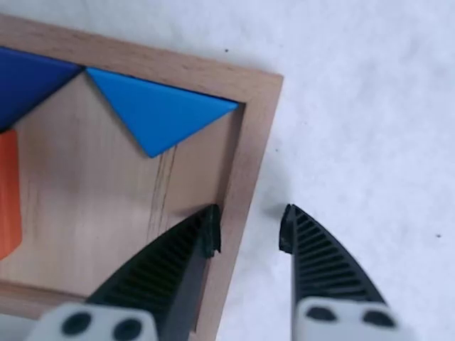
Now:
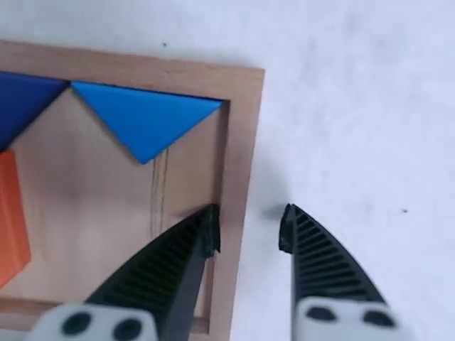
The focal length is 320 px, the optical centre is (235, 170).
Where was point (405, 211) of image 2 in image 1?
[439, 236]
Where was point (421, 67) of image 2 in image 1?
out of view
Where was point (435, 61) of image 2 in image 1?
out of view
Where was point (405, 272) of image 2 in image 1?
[431, 292]
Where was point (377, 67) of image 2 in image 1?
[436, 95]
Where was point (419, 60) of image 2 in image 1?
out of view
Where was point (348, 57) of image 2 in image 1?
[410, 82]
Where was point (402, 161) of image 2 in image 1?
[446, 187]
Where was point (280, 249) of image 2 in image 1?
on the gripper
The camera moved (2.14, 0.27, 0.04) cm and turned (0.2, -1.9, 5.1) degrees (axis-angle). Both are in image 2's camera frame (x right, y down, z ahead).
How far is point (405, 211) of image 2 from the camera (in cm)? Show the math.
In image 1: (439, 236)
Lens distortion: small
With the camera's turn undone = (439, 236) rotated by (-0.2, 1.9, -5.1) degrees = (460, 219)
Shift in x = 460 - 405 = 55 px
Pixels from centre = 460 - 235 = 225 px
Depth = (focal length * move right - pixels from centre * move ahead) / shift = (320 * 2.14 - 225 * 0.04) / 55 = (684.8 - 9) / 55 = 675.8 / 55 = 12.3 cm
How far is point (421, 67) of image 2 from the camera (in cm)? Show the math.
In image 1: out of view, so can't triangulate
Estimated depth ~ 10.2 cm
